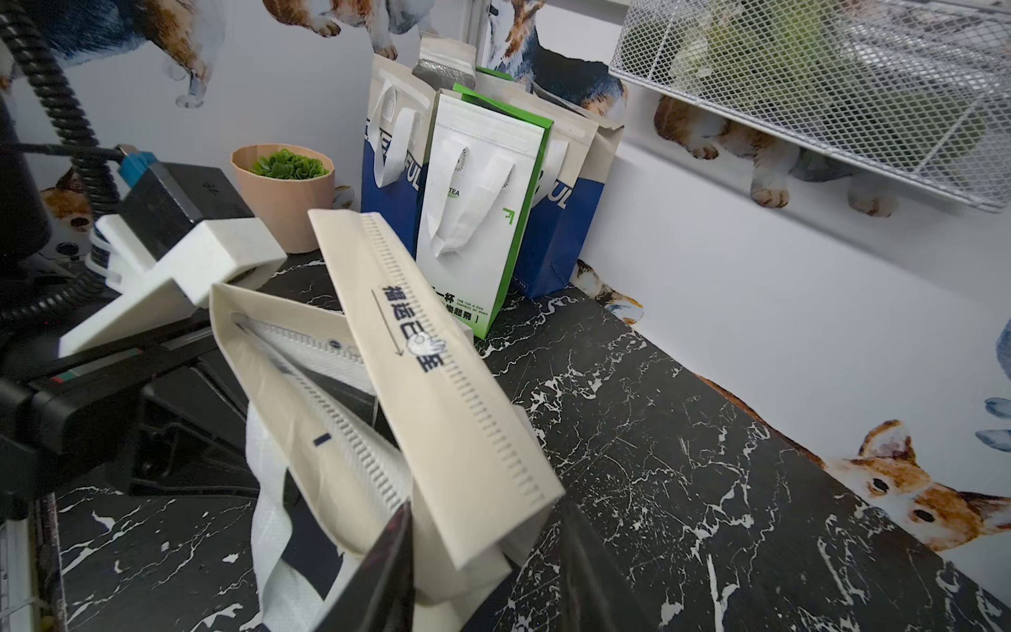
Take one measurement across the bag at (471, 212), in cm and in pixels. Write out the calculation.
True span: about 12.5 cm
Endpoints: (423, 199), (524, 226)
Span in the image = sqrt((524 - 423)^2 + (226 - 199)^2) = 105 px
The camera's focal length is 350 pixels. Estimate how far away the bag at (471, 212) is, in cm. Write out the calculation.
Depth = focal length * true span / span in the image = 350 * 12.5 / 105 = 41.7 cm
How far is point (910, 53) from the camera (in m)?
0.298
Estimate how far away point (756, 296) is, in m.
0.520
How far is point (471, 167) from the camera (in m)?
0.400
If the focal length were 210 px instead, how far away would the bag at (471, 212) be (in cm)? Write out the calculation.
Depth = focal length * true span / span in the image = 210 * 12.5 / 105 = 25.0 cm
